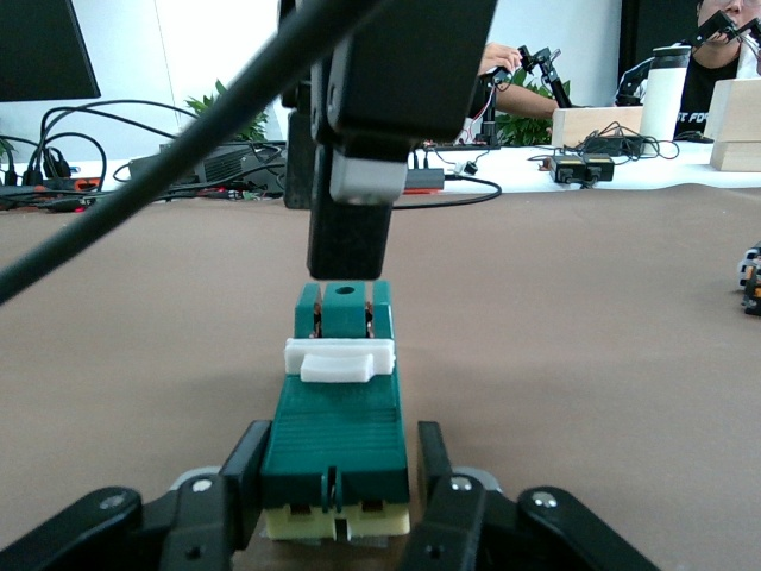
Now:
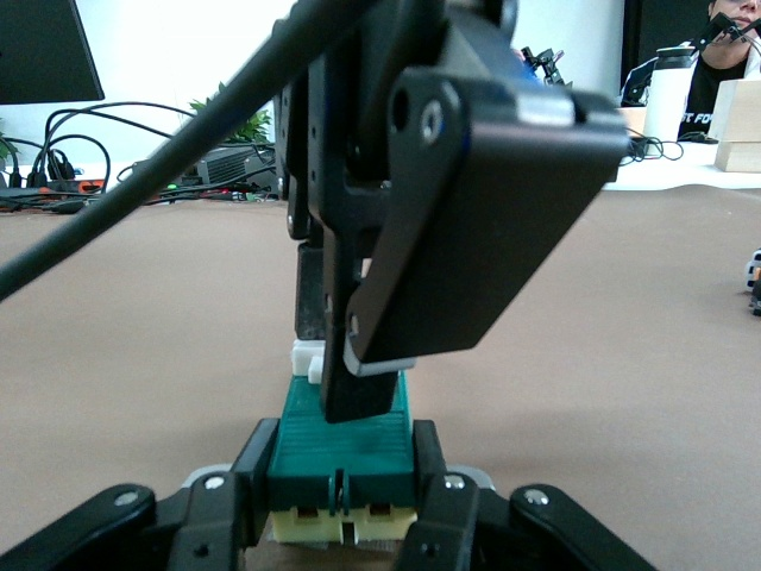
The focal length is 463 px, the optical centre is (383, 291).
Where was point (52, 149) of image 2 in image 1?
[48, 147]
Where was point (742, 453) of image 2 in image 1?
[731, 450]
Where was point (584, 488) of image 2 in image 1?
[575, 485]
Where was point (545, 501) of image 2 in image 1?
on the gripper
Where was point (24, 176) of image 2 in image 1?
[19, 174]
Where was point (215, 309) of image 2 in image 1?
[211, 308]
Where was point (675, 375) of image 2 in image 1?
[667, 373]
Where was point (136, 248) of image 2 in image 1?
[132, 246]
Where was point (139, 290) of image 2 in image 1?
[135, 289]
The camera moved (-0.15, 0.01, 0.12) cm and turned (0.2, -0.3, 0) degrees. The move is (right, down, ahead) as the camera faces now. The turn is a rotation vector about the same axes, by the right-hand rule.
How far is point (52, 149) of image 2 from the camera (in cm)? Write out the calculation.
Same point in image 1: (48, 147)
Lens distortion: small
Corrected for the turn = (48, 147) rotated by (-0.2, 0.3, 0) degrees = (52, 149)
Parallax in x = 52 − 52 = 0 px, too small to triangulate
Depth by eye ≈ 73.5 cm
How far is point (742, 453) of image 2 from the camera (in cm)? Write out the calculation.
Same point in image 1: (731, 450)
Lens distortion: small
Corrected for the turn = (731, 450) rotated by (-0.2, 0.3, 0) degrees = (735, 452)
Parallax in x = 735 − 742 = -7 px, too small to triangulate
Depth by eye ≈ 17.2 cm
